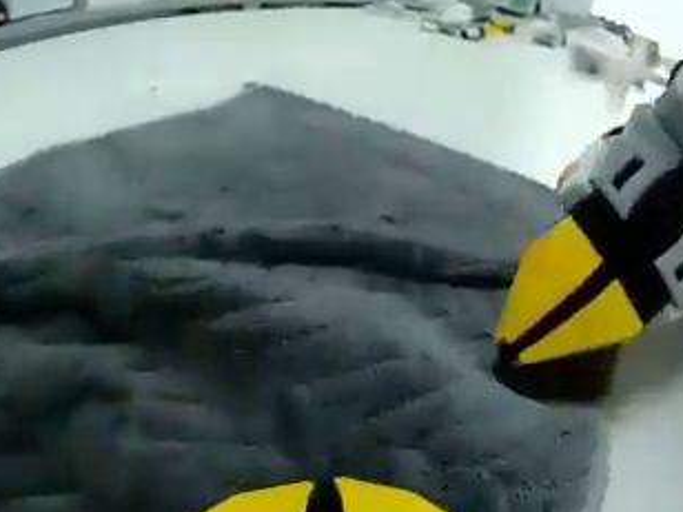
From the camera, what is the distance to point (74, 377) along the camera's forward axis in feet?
0.423

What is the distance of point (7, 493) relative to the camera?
9.5 cm

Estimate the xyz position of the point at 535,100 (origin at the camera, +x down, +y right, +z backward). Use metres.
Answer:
(-0.224, 0.281, -0.613)

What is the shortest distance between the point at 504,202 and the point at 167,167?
0.680 feet

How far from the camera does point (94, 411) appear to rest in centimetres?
12.4

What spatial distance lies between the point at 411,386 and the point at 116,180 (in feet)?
0.653

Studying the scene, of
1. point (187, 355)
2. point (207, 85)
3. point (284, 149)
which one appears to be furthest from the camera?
point (207, 85)

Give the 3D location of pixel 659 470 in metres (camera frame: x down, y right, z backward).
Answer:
(0.081, 0.126, -0.138)

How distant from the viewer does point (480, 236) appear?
239 millimetres

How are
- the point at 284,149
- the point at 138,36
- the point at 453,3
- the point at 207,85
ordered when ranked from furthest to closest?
the point at 453,3
the point at 138,36
the point at 207,85
the point at 284,149

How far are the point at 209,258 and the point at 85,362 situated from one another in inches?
2.69

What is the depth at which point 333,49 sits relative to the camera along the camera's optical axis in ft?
2.266

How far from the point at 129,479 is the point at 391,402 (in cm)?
8.0

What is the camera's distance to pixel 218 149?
29.4 centimetres

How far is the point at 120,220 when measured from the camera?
8.29 inches

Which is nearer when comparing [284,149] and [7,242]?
[7,242]

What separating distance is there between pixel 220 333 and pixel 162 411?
3.3cm

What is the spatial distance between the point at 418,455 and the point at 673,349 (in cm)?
16.8

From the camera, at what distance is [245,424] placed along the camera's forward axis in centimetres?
13.1

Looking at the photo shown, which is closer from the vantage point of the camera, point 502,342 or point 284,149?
point 502,342

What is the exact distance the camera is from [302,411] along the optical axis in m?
0.134

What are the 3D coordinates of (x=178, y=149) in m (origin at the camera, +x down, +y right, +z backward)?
(-0.070, -0.105, -0.287)
